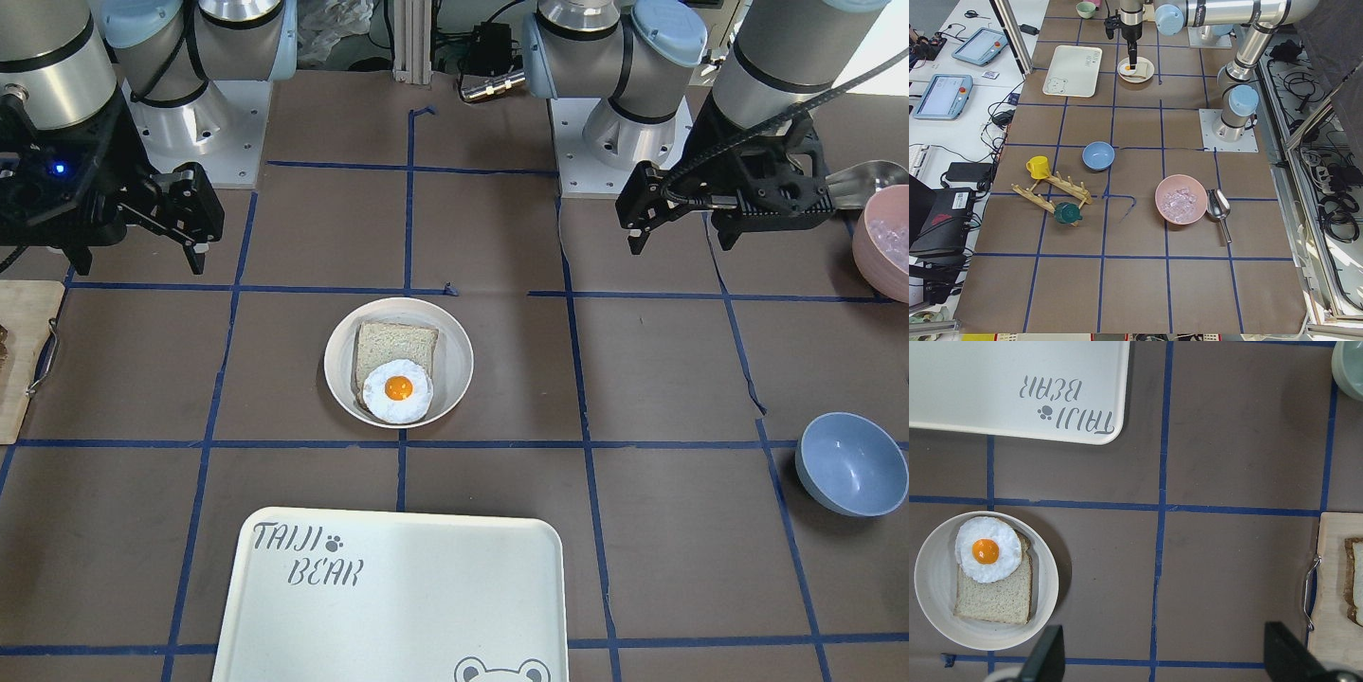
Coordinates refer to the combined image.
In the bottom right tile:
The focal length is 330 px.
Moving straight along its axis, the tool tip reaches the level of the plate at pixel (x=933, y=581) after 30cm.
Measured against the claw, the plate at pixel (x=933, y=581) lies left.
